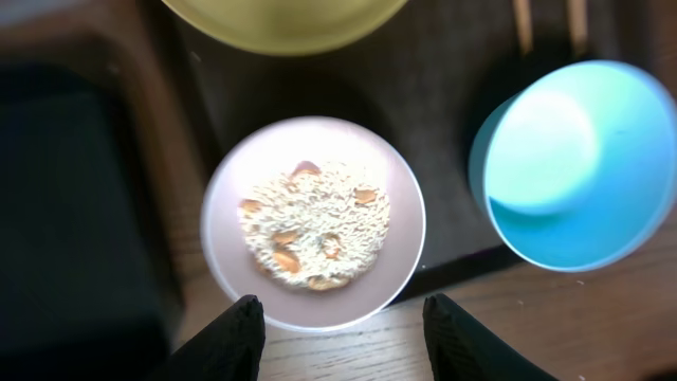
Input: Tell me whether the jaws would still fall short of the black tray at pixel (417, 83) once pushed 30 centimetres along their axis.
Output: No
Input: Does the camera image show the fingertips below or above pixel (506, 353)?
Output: In the camera image, the fingertips are above pixel (506, 353).
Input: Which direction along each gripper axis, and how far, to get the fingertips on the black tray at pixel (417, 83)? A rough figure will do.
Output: In the gripper frame, the offset from the fingertips to the black tray at pixel (417, 83) is 5 centimetres to the right, 4 centimetres up and 16 centimetres forward.
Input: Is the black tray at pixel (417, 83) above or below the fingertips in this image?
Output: The black tray at pixel (417, 83) appears above the fingertips in the image.
